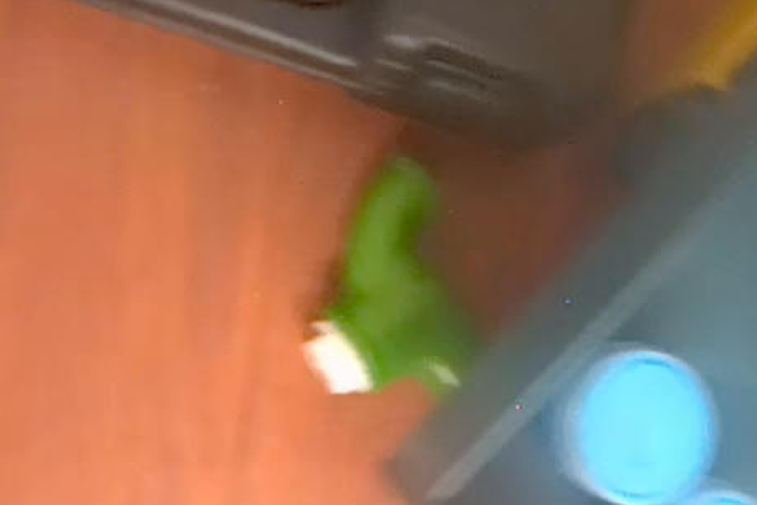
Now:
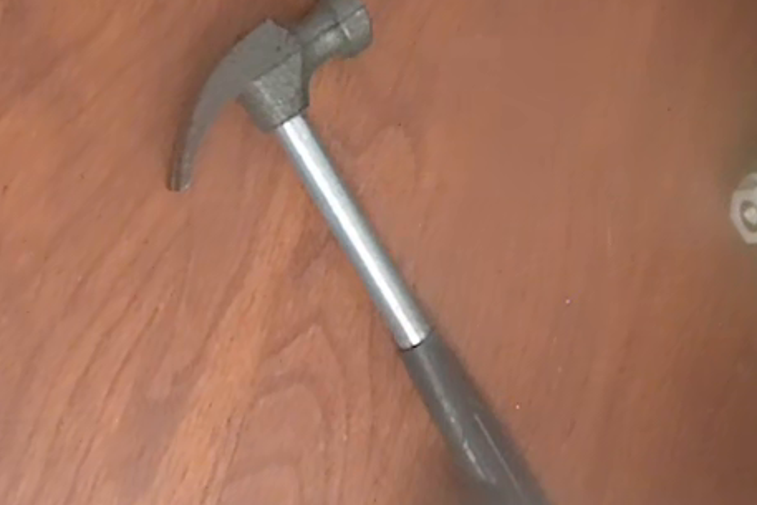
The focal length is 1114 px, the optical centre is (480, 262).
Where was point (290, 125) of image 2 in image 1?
out of view
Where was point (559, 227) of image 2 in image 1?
[114, 431]
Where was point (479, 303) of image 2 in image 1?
out of view
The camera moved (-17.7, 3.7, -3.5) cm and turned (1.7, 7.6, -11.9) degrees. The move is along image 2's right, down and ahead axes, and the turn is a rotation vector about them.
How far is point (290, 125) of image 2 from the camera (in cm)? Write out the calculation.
Match in image 1: out of view, so can't triangulate
Estimated depth ≈ 29.1 cm
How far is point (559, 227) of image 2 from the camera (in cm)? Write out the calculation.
Match in image 1: (114, 431)
Lens distortion: small, but non-square pixels can throw off triangulation
Estimated depth ≈ 33.5 cm
